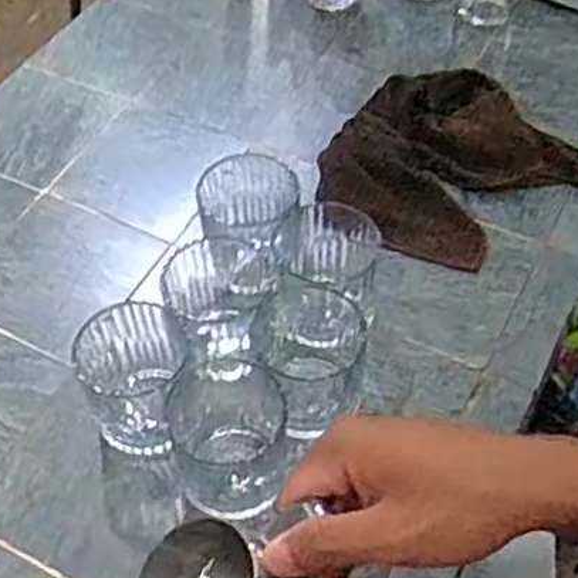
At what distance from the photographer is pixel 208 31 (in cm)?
100.8

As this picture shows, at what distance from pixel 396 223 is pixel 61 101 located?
403mm

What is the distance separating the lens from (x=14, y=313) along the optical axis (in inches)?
29.92

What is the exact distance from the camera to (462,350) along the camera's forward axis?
0.72m

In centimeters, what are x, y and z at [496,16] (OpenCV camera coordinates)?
(23.4, -30.8, 100.0)

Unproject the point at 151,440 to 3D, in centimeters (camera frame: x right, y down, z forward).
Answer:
(-10.5, 11.6, 66.3)

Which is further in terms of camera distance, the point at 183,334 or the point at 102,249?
the point at 102,249

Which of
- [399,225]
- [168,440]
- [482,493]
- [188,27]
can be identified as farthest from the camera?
[188,27]

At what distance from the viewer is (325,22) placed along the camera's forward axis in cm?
102.6

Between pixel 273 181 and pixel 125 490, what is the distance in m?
0.29

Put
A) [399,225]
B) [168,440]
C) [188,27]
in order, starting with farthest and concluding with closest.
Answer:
[188,27]
[399,225]
[168,440]

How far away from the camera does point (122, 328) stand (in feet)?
2.24

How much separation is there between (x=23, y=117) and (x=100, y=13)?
0.698 ft

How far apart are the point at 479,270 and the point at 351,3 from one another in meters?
0.42

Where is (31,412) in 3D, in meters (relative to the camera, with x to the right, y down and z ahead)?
(-0.206, 0.099, 0.694)

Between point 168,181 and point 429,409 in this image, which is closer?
point 429,409

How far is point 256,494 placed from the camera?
2.111 ft

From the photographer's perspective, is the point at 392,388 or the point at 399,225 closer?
the point at 392,388

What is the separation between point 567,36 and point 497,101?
0.19m

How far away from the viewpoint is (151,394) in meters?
0.67

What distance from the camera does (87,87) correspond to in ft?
3.16

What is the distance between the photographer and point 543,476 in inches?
15.20

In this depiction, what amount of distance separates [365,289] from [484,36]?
0.39 metres
